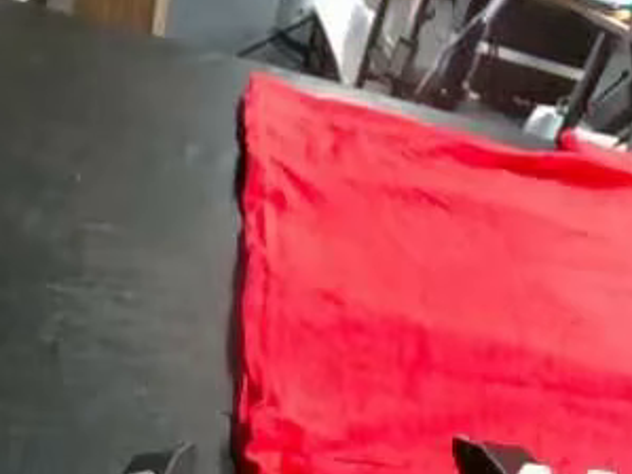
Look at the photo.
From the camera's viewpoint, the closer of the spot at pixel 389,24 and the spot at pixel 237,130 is the spot at pixel 237,130.
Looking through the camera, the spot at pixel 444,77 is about 93.6 inches away.
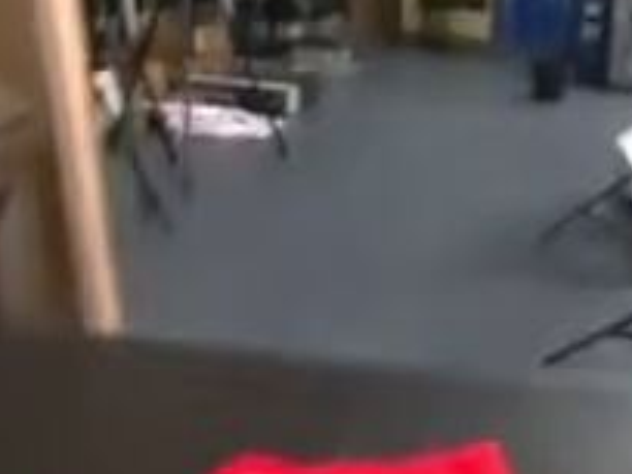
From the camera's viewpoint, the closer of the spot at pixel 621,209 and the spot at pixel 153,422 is the spot at pixel 153,422.
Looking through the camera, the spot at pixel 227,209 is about 152.5 inches away.
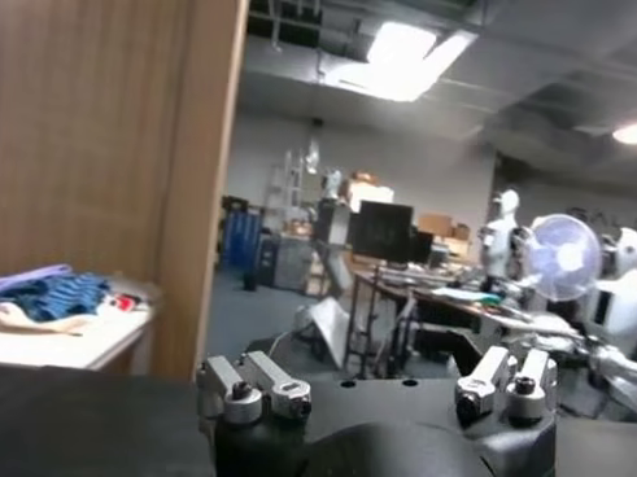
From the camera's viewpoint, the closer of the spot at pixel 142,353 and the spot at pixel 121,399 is the spot at pixel 121,399.
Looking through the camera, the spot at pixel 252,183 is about 310.8 inches away.
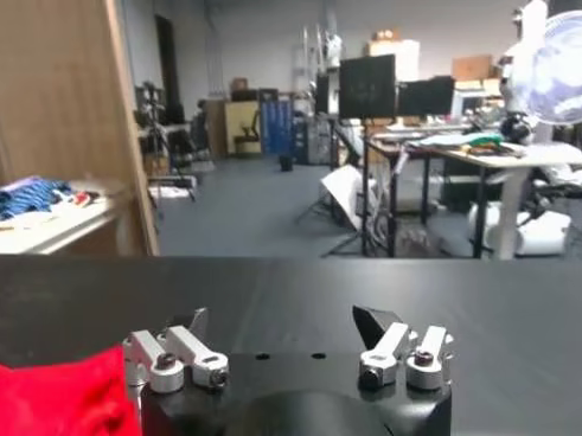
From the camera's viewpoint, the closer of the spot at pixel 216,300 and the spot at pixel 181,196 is the spot at pixel 216,300.
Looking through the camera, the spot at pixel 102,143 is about 57.1 inches away.
